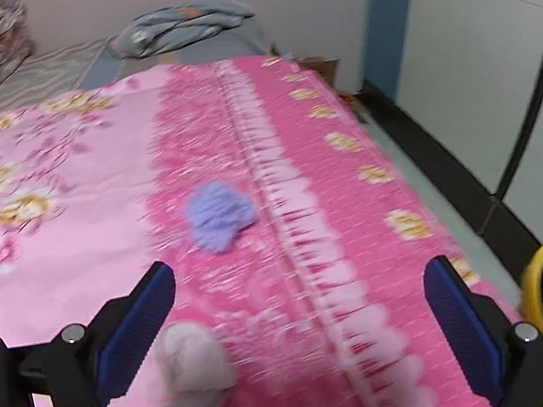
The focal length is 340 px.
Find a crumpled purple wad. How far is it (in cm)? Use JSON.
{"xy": [220, 216], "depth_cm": 28.3}
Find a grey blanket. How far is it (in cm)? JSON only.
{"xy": [190, 25], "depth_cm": 108.9}
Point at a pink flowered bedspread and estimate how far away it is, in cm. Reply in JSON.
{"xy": [27, 216], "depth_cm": 30.6}
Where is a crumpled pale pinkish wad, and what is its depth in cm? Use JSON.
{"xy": [190, 368], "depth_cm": 17.5}
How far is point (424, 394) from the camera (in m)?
0.184
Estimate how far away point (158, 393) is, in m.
0.179
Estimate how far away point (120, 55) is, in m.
0.986
